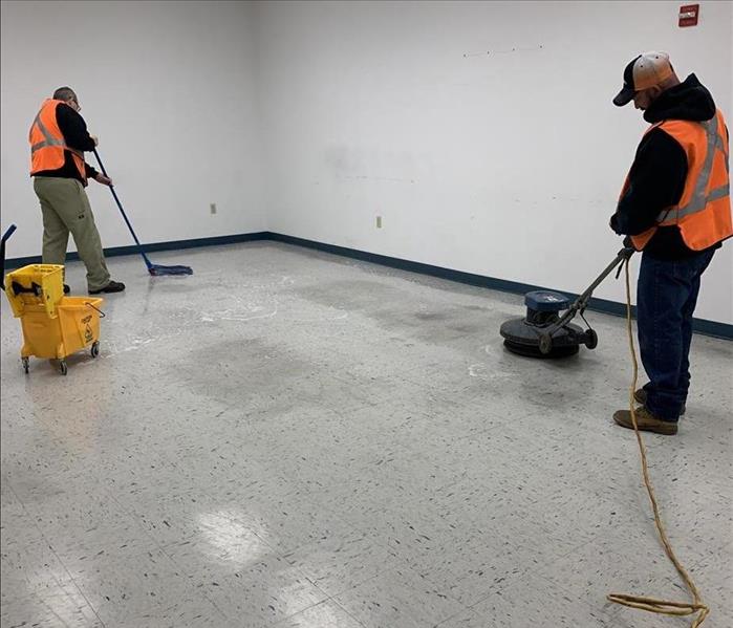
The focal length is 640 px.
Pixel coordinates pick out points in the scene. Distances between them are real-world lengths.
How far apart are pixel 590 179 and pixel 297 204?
11.2ft

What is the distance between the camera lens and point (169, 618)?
1.54 metres

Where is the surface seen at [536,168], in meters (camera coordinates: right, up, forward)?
(1.13, 0.97, 4.23)

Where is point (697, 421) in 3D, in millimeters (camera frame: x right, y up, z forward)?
(1316, -429, 2533)

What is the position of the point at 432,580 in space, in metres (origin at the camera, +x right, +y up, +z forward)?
(0.17, -0.69, 1.66)

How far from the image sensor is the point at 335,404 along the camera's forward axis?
274cm

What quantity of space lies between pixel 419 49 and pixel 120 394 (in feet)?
11.2

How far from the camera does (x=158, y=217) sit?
21.0ft

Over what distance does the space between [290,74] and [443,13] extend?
212cm

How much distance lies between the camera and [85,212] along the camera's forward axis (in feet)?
14.6

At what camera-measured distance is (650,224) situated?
2219 mm

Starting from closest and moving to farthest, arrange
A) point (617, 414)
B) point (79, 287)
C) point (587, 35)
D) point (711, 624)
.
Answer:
point (711, 624) → point (617, 414) → point (587, 35) → point (79, 287)

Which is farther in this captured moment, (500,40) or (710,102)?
(500,40)

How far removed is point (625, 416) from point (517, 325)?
2.95 ft

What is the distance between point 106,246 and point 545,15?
437cm

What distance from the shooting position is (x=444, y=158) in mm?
4855

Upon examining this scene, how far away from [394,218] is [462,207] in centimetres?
80

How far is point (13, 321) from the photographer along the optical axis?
3.53 m

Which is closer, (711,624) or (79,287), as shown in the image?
(711,624)

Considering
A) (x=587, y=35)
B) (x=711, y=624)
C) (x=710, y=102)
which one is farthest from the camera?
(x=587, y=35)

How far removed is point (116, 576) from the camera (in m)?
1.67

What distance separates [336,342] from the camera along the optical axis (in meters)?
3.55
